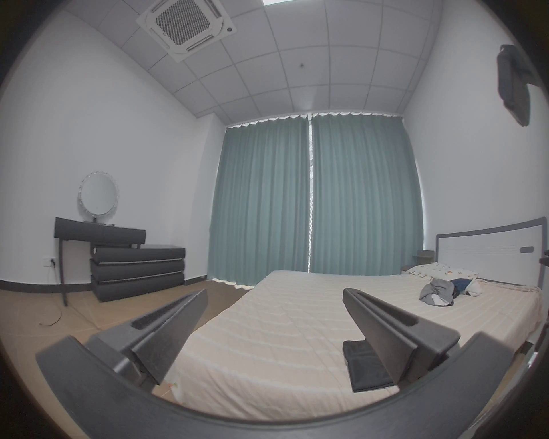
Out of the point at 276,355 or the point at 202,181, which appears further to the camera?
the point at 202,181

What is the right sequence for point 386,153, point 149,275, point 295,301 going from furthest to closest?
point 386,153 > point 149,275 > point 295,301

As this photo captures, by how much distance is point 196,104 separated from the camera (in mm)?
1987

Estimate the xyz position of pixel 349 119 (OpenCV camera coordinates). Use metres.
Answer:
(1.270, -1.685, 2.037)

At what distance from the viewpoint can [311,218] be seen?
78.77 inches

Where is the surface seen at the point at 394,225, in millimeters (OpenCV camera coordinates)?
(1648, 79, 1688)

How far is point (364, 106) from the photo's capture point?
1839mm

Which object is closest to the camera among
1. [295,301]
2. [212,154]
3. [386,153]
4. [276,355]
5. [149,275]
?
[276,355]

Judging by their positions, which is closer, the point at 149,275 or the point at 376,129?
the point at 149,275

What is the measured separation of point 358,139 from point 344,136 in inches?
9.19

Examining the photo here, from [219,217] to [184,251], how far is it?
0.774 metres

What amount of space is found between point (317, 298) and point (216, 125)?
303.1 centimetres

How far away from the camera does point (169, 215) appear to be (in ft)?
6.464

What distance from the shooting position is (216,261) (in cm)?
227.9

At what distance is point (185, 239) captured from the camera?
1.928 m

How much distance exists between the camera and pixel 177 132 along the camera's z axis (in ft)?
6.446

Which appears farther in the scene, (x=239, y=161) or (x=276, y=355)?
(x=239, y=161)

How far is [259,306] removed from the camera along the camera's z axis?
0.685 m

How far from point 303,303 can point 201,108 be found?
10.369 ft

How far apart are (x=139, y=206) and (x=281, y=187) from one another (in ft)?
6.494

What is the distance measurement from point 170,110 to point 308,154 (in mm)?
2345

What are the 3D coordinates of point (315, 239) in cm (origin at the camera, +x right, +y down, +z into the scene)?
(55.8, 26.6, 195.2)

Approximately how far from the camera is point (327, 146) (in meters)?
2.076
